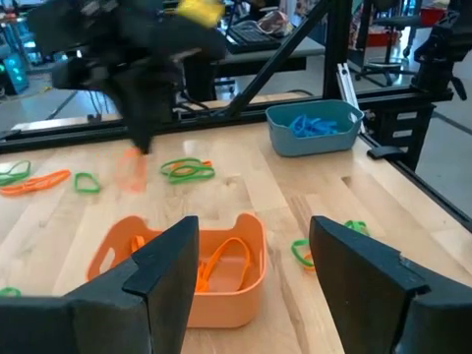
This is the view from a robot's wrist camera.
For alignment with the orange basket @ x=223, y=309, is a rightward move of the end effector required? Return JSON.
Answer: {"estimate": false}
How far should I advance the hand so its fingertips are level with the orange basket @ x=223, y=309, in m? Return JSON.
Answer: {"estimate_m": 0.108}
